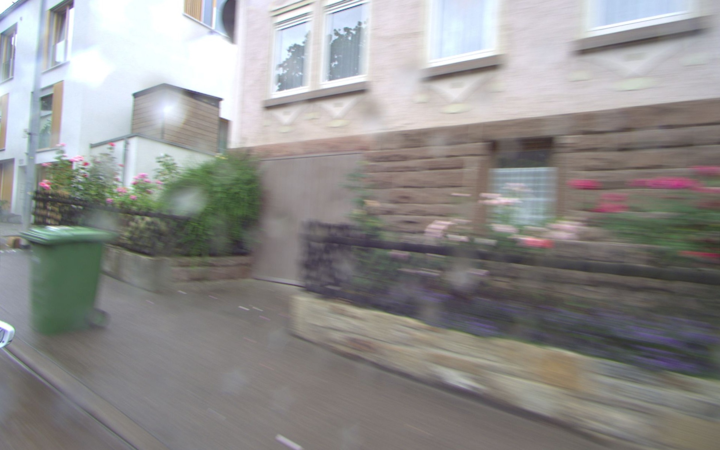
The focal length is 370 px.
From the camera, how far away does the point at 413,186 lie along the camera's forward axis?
558cm

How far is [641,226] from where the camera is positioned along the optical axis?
3351mm

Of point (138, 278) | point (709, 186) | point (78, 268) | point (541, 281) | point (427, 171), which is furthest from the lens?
point (138, 278)

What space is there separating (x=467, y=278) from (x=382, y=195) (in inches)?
109

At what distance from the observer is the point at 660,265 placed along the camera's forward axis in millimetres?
2622

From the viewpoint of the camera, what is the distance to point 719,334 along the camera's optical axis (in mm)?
2420

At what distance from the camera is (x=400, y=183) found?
224 inches

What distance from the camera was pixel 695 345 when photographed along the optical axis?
2449 millimetres

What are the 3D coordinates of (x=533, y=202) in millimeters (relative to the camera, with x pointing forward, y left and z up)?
(4952, -2304, 423)

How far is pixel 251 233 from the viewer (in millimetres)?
7273

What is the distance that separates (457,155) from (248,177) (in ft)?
12.6

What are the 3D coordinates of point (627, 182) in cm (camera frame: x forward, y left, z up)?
(425, -306, 58)

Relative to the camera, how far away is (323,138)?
6557mm

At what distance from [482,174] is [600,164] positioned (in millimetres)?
1362

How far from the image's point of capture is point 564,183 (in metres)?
4.61

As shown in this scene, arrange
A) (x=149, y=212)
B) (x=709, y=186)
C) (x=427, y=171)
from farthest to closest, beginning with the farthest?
(x=149, y=212), (x=427, y=171), (x=709, y=186)

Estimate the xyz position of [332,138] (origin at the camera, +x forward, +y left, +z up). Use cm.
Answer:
(639, 51, 160)

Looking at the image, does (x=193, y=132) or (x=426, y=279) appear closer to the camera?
(x=426, y=279)

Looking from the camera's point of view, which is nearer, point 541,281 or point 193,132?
point 541,281

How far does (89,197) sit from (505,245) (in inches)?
357

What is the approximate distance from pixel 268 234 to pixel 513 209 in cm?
462

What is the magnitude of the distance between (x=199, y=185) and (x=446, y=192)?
4371mm

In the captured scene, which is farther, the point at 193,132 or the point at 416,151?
the point at 193,132
